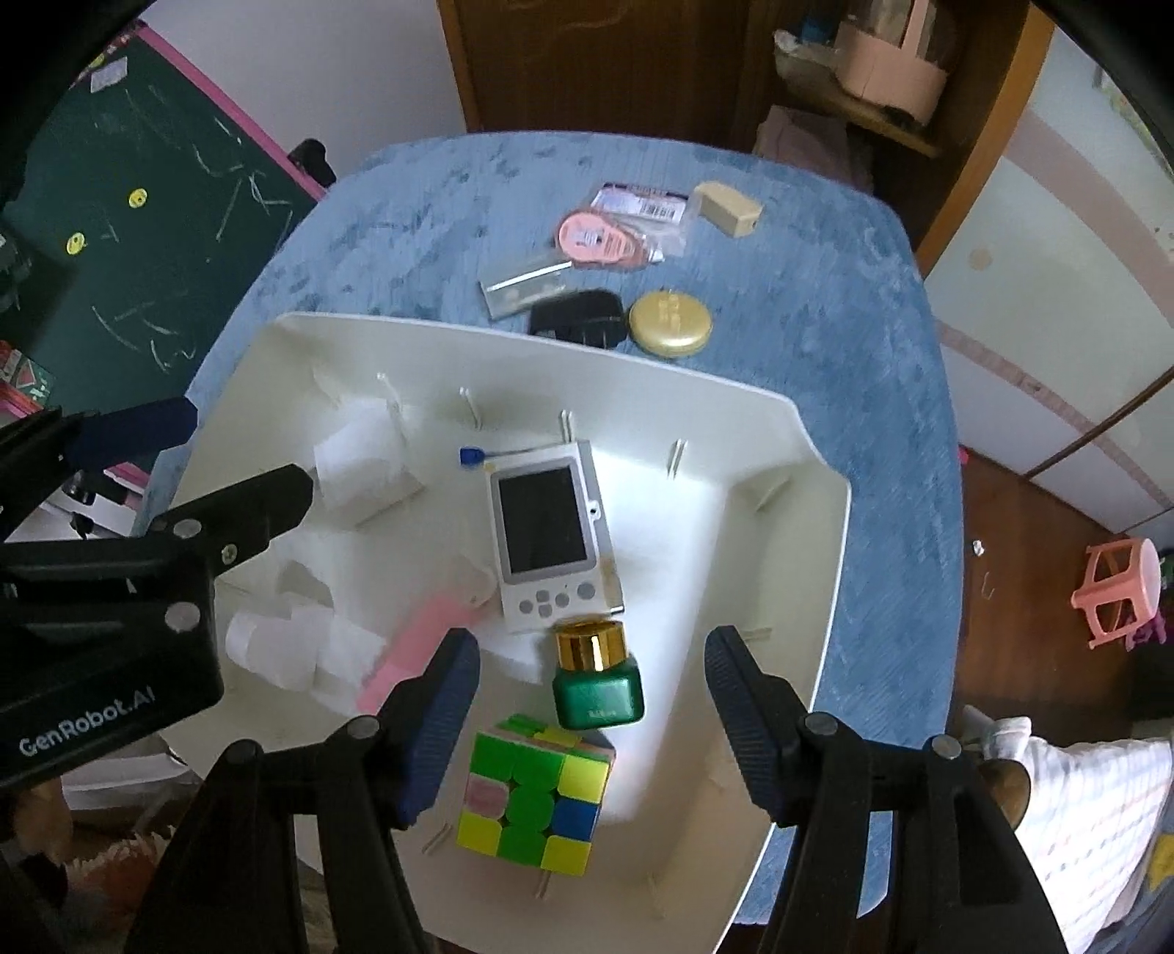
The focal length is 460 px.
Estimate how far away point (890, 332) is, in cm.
27.5
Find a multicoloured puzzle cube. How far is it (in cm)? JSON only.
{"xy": [536, 787], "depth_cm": 15.2}
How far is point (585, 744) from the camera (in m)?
0.187
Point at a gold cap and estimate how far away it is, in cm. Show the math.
Position in the image: (588, 643)
Endpoints: (558, 650), (624, 641)
Span in the image = sqrt((624 - 558)^2 + (650 - 641)^2) = 67 px
True span ≈ 2.9 cm
Depth = focal length * true span / span in the image = 460 * 2.9 / 67 = 19.9 cm
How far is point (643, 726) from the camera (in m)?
0.208
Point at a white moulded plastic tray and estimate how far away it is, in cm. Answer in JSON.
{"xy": [735, 538], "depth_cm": 23.4}
